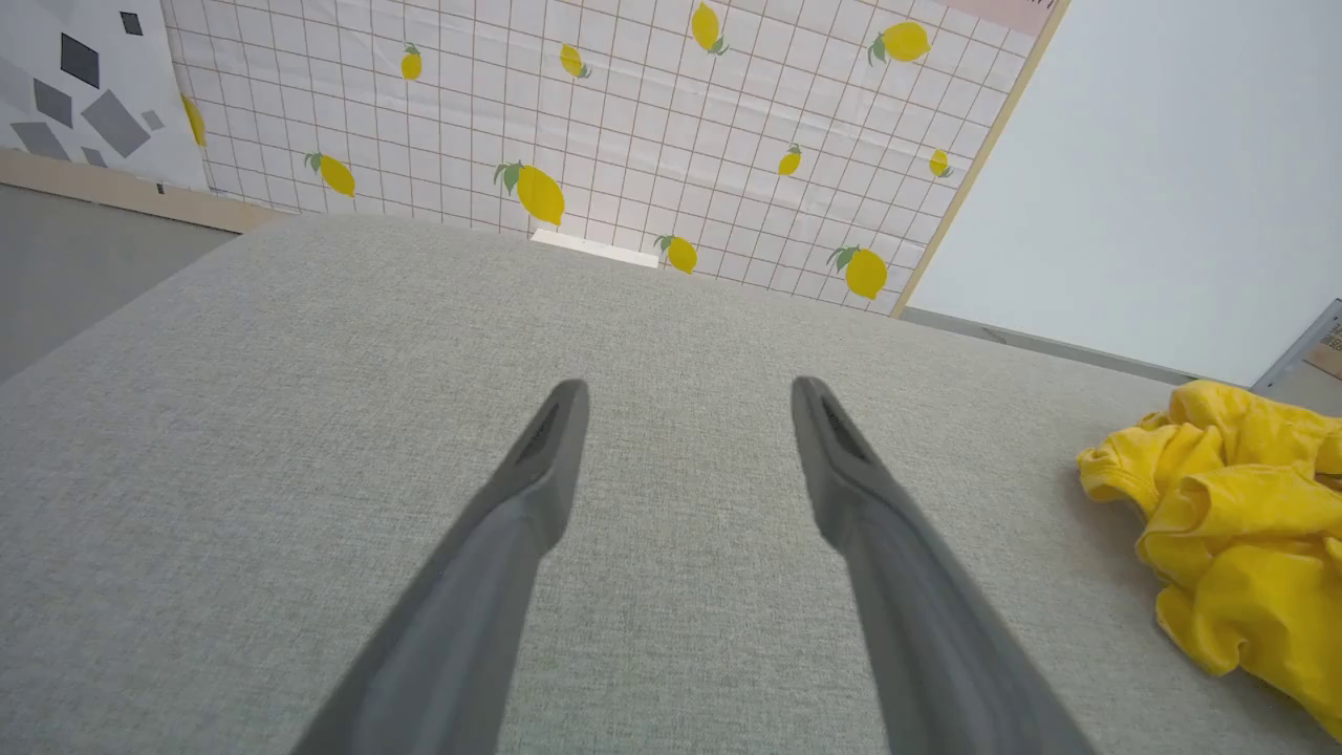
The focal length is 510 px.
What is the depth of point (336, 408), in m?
0.216
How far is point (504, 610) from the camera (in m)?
0.067
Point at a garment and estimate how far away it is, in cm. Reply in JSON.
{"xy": [1236, 524], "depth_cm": 18.9}
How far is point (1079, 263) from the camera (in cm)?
113.8
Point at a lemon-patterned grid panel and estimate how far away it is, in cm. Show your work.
Location: (628, 105)
Opposite edges: (202, 156), (976, 156)
Apparent span = 976 − 202 = 774 px
Real span ≈ 129.6 cm
Distance from the camera = focal length × real span ÷ apparent span = 510 × 129.6 ÷ 774 = 85.4 cm
